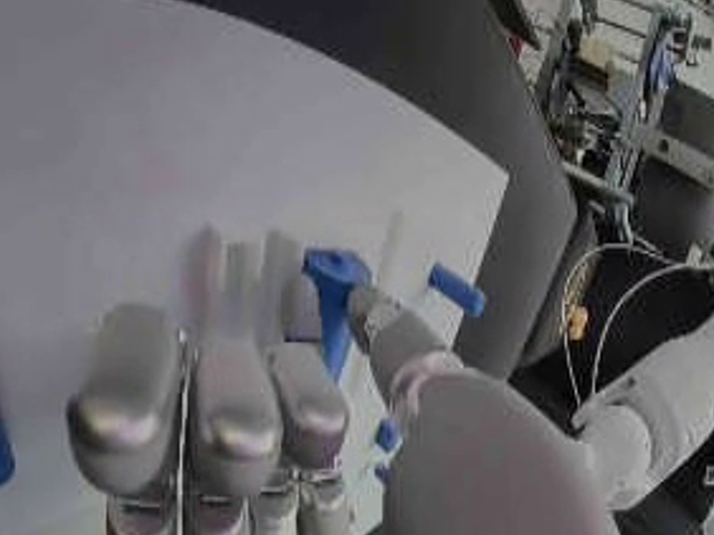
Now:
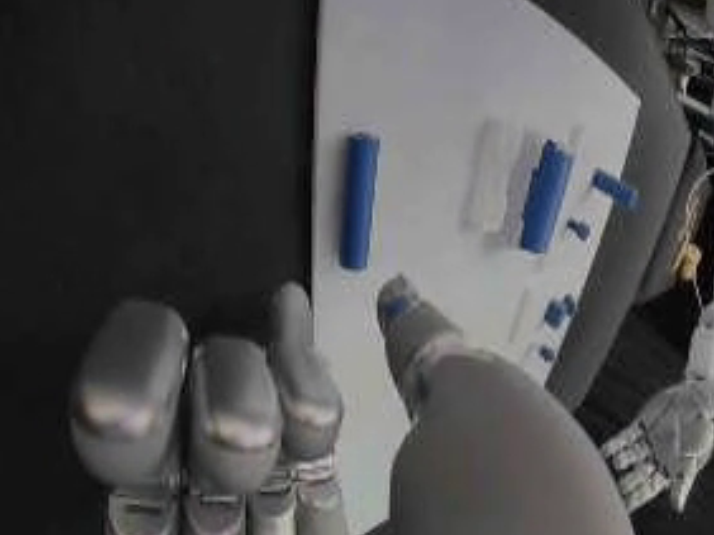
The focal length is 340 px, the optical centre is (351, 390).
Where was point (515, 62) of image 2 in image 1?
[261, 133]
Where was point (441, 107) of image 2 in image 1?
[109, 232]
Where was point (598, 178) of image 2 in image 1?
[438, 276]
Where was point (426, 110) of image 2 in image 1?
[80, 243]
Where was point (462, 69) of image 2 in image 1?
[143, 165]
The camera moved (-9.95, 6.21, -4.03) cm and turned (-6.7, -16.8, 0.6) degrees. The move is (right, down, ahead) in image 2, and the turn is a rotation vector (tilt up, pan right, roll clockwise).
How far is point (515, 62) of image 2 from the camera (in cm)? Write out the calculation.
Match in image 1: (261, 133)
Lens distortion: too large to triangulate
Estimated depth ≈ 15.2 cm
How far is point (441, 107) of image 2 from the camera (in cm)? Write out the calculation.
Match in image 1: (109, 232)
Lens distortion: too large to triangulate
Estimated depth ≈ 14.9 cm
